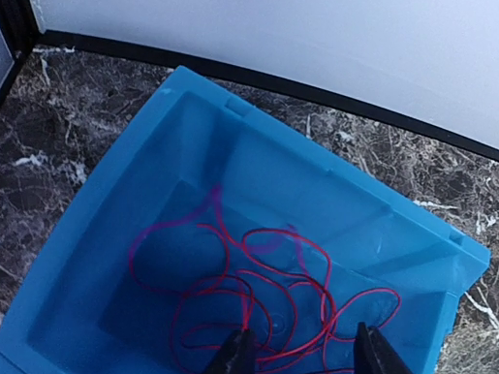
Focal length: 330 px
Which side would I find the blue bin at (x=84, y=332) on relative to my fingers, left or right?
Going by the photo, left.
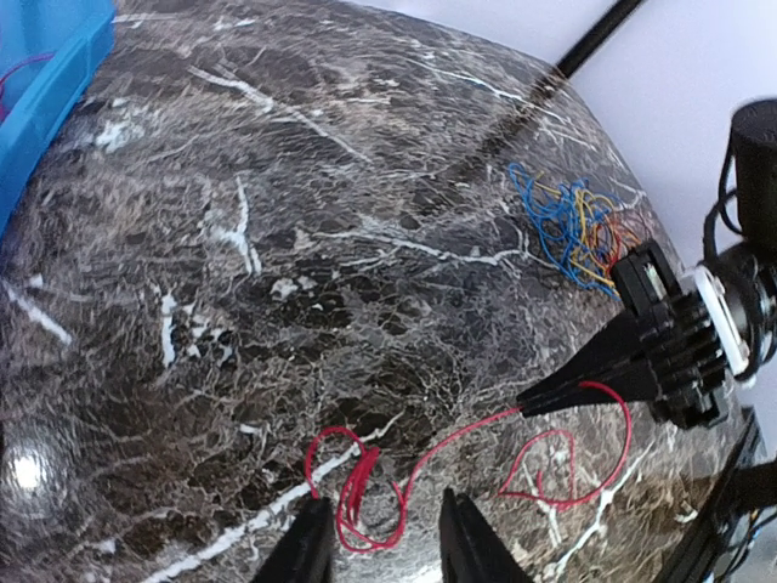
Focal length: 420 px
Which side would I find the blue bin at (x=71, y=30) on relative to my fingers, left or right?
Going by the photo, left.
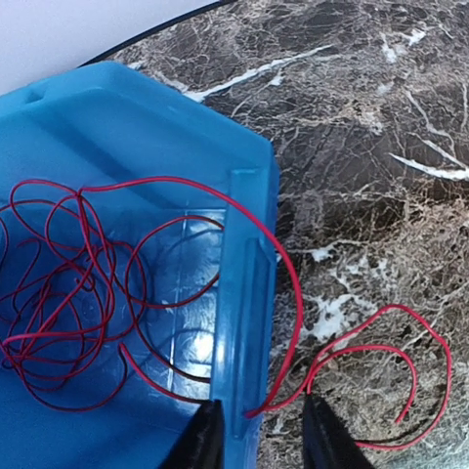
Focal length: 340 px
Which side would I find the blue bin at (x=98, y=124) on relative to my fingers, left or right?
Going by the photo, left.
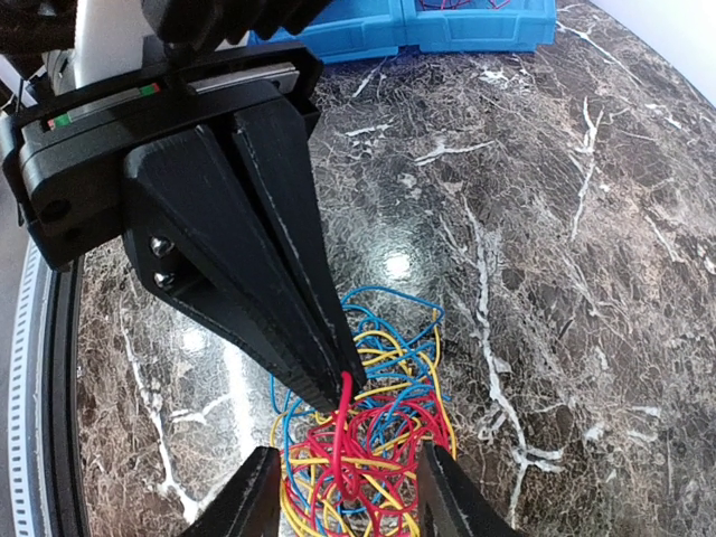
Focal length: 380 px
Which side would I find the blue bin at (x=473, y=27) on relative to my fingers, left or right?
Going by the photo, right.
